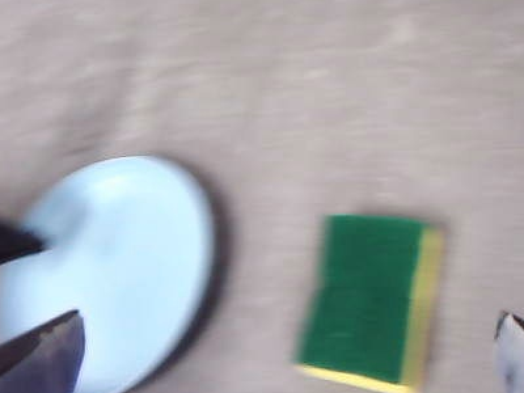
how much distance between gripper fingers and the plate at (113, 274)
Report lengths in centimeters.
37.1 cm
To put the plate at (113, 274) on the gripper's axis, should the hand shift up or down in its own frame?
down
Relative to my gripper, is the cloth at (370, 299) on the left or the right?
right
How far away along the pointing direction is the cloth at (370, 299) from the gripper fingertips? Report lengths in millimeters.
196 mm
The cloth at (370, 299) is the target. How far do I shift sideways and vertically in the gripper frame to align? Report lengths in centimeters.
4.7 cm to the right / 10.5 cm down
